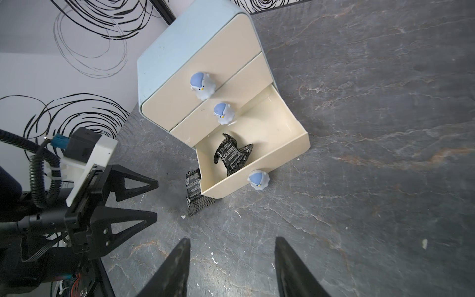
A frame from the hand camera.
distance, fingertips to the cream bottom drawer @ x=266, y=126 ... 23cm
